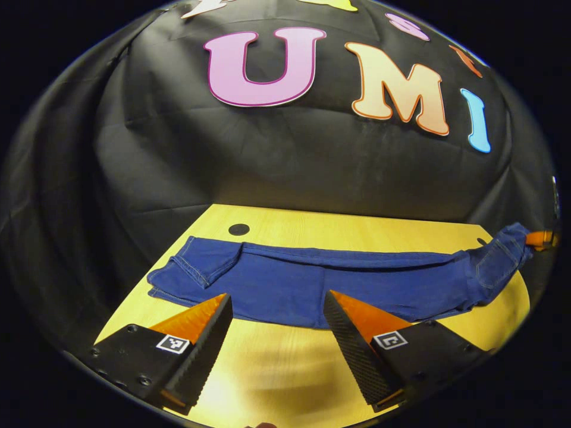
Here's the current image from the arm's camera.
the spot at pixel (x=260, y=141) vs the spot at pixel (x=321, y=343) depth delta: 245 mm.
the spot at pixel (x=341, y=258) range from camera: 384 mm.
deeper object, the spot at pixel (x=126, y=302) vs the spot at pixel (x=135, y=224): The spot at pixel (x=135, y=224).
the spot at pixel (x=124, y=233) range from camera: 566 mm.
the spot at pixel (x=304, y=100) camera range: 372 mm.
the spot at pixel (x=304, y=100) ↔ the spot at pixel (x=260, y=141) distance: 166 mm.
